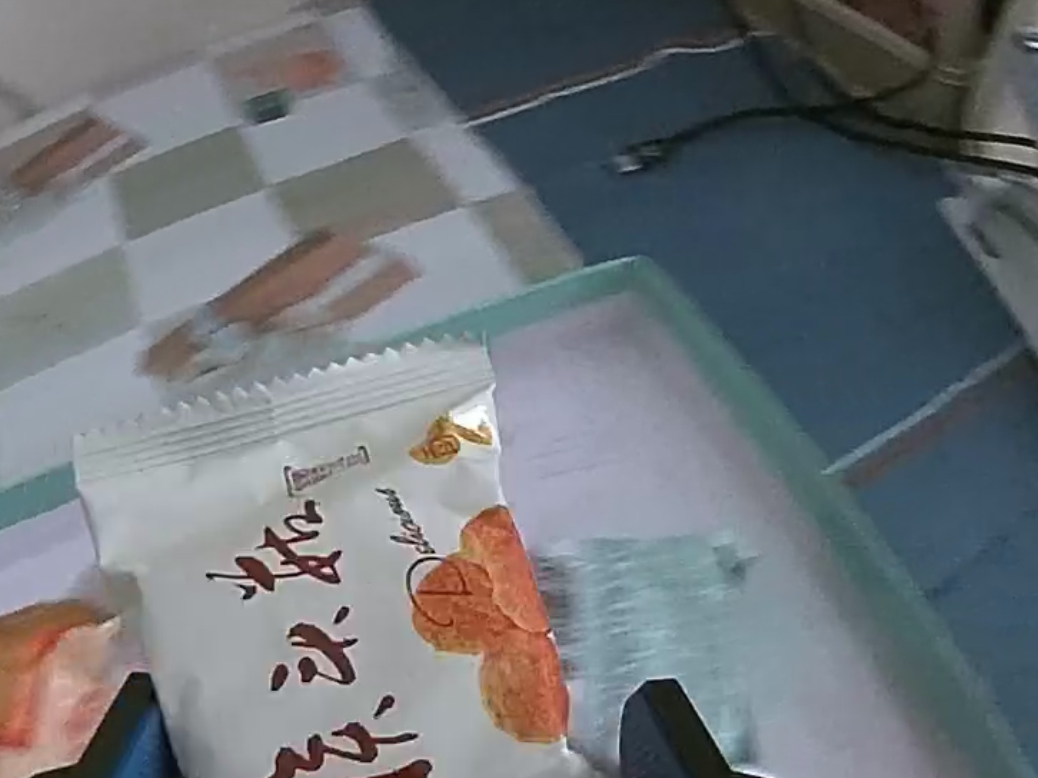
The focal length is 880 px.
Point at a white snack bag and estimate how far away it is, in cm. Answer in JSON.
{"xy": [318, 549], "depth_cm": 11.5}
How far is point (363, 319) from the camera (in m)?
0.307
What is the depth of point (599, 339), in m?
0.278
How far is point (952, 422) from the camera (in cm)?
24.6
